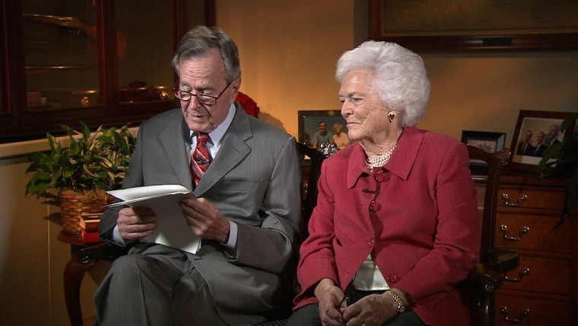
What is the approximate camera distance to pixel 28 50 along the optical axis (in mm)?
2850

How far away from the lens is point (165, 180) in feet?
7.79

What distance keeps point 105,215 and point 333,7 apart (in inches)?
79.0

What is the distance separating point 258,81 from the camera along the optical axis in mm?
4012

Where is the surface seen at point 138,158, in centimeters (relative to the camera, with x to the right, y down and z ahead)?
(-54, -1, 244)

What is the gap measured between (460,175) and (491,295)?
368 millimetres

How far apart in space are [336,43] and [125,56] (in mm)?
1163

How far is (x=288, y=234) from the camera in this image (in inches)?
91.8

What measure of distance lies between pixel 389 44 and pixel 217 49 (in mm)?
591

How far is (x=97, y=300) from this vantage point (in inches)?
79.4

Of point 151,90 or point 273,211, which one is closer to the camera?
point 273,211

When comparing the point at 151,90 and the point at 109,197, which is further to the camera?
the point at 151,90

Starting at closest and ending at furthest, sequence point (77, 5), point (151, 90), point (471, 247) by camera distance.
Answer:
point (471, 247)
point (77, 5)
point (151, 90)

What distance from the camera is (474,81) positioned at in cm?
367

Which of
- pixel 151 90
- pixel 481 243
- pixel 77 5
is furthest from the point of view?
pixel 151 90

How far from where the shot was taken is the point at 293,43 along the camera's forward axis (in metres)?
3.92

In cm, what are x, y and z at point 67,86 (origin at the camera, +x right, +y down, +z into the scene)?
(-101, -35, 311)

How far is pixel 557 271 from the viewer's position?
3.25 m

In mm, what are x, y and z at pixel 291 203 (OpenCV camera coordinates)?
(9, 140, 2355)

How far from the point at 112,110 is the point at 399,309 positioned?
1995mm

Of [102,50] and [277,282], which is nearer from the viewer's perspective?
[277,282]

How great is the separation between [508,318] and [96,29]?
96.3 inches

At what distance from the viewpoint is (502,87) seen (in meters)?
3.64
